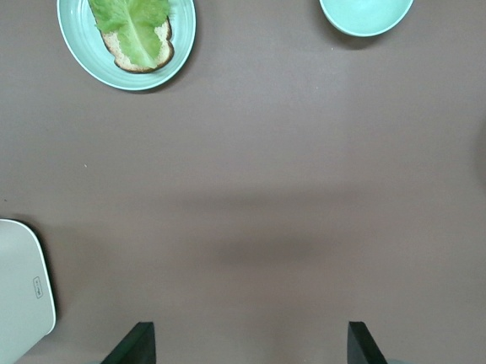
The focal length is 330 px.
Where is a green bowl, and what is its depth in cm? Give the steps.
Location: (357, 17)
Edge pixels: (327, 18), (402, 18)
Size in the image = 402 - 327 = 75 px
Actual size: about 10.2 cm
Depth = focal length * actual size / size in the image = 330 * 10.2 / 75 = 44.9 cm
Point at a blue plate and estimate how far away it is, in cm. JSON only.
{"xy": [83, 40], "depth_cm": 48.6}
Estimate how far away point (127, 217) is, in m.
0.568
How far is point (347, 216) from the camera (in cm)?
56.4
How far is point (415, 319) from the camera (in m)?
0.612
